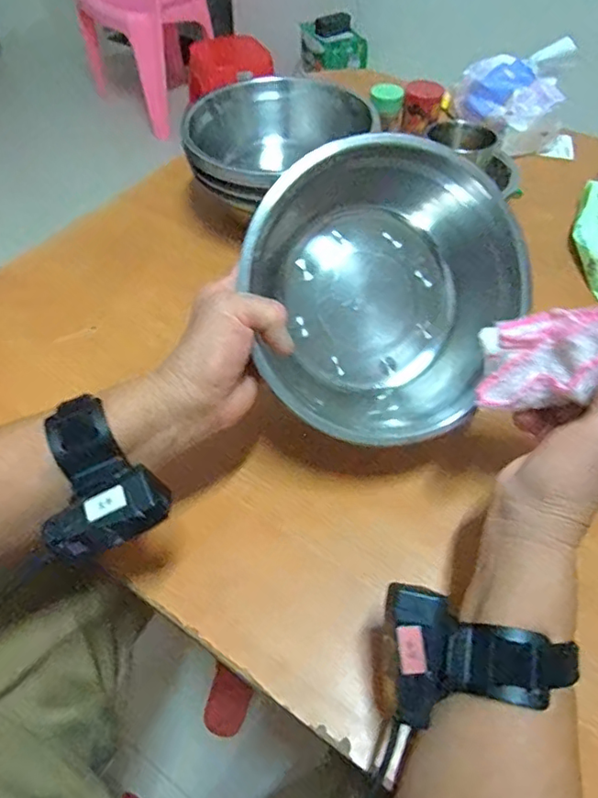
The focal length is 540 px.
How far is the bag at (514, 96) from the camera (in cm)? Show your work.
Endpoints: (452, 97), (566, 98)
Actual span ≈ 15.4 cm
Apparent span = √((566 - 452)² + (98 - 97)²) = 114 px
Distance = focal length · actual span / apparent span = 540 · 15.4 / 114 = 72.9 cm
